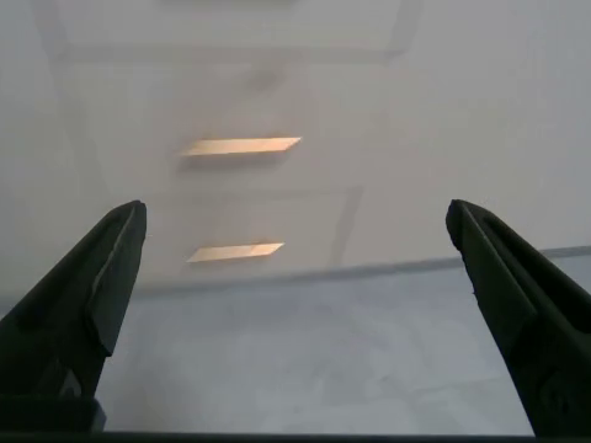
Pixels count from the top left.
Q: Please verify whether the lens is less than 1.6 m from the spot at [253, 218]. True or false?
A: true
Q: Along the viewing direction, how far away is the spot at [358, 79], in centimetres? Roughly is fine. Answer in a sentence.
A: The spot at [358, 79] sits 55 cm from the camera.
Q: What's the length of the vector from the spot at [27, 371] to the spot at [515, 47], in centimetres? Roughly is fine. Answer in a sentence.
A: In the real scene, the spot at [27, 371] and the spot at [515, 47] are separated by 67 cm, point to point.
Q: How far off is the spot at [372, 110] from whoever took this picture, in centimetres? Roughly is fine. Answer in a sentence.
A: The depth of the spot at [372, 110] is 59 cm.
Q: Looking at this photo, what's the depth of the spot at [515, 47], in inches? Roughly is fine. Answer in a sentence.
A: In camera coordinates, the spot at [515, 47] has a depth of 22 in.
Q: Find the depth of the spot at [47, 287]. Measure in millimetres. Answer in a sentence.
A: The z-distance from the camera to the spot at [47, 287] is 83 mm.
